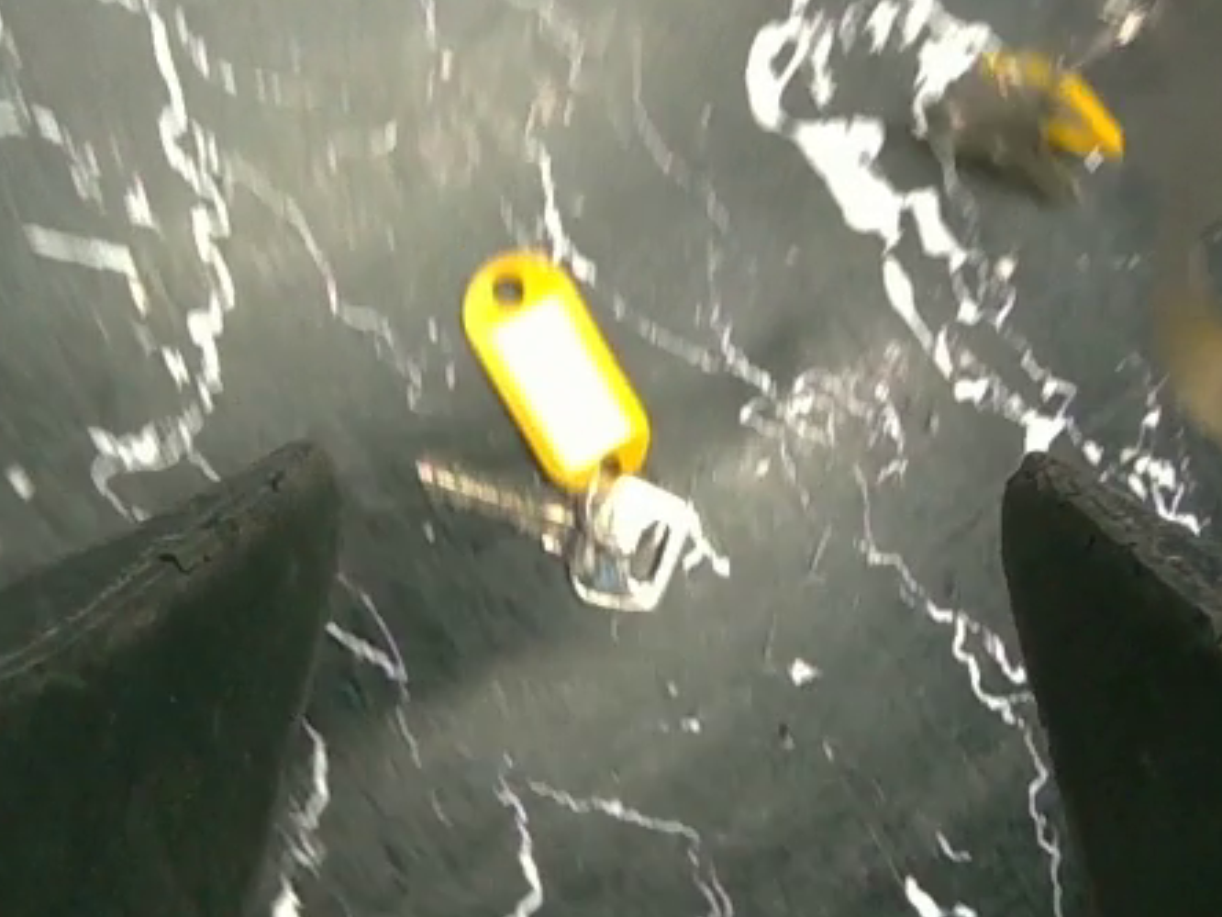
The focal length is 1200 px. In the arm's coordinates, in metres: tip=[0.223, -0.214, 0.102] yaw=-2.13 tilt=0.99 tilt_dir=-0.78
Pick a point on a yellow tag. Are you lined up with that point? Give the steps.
Yellow tag: at (532, 331)
Going straight down, the gripper lands at: (532, 450)
Gap right in the image ≈ 0.000 m
Gap up in the image ≈ 0.023 m
Image right, in the arm's axes = (cos(yaw), sin(yaw)) = (cos(-2.13), sin(-2.13)) = (-0.531, -0.848)
Image up, in the arm's axes = (-sin(yaw), cos(yaw)) = (0.848, -0.531)
Move = gap right × image right + gap up × image up = 0.000 × (-0.531, -0.848) + 0.023 × (0.848, -0.531) = (0.020, -0.012) m
Target = tip + move = (0.223, -0.214) + (0.020, -0.012) = (0.243, -0.226) m
Distance to move = √(0.020² + (-0.012)²) = 0.023 m
Lined up (within 0.02 m)? 0.023 ≥ 0.02, so no
